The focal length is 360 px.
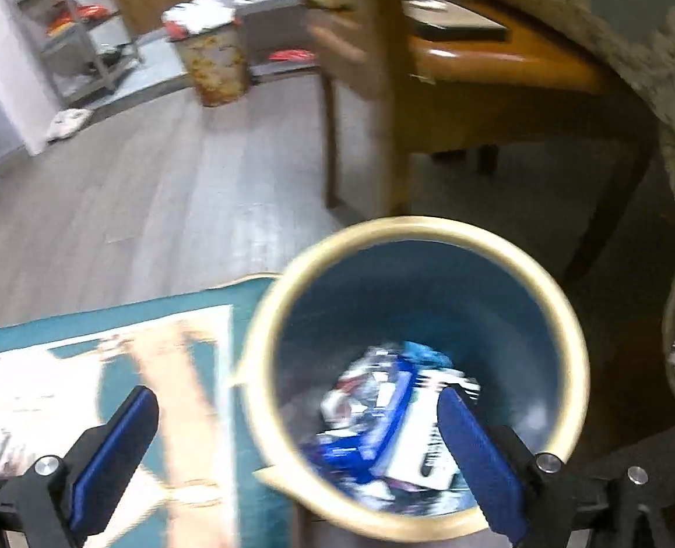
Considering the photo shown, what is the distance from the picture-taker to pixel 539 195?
703 millimetres

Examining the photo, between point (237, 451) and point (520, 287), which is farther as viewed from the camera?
point (520, 287)

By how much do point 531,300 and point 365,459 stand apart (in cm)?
21.5

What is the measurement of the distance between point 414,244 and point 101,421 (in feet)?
1.099

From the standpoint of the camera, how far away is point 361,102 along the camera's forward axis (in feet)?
3.287

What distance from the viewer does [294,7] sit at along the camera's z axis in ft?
3.451

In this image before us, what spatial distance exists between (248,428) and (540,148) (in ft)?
3.107

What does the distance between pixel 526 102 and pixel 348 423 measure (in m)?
0.347

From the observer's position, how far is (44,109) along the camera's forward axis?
4.276ft

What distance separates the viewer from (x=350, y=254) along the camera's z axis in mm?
314

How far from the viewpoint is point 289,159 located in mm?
847

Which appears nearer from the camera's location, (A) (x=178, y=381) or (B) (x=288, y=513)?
(B) (x=288, y=513)

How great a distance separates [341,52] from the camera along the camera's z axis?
0.276 metres

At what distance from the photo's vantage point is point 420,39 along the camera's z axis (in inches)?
8.99

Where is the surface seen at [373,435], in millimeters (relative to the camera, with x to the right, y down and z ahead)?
(39, 163, 337)

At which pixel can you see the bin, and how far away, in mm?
[418,230], 314 mm

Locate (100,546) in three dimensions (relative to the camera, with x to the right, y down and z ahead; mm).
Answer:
(-193, 230, 184)

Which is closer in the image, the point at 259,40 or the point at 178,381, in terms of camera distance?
the point at 178,381

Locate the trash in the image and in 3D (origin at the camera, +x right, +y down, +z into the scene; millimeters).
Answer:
[394,425], at (63, 157, 348)
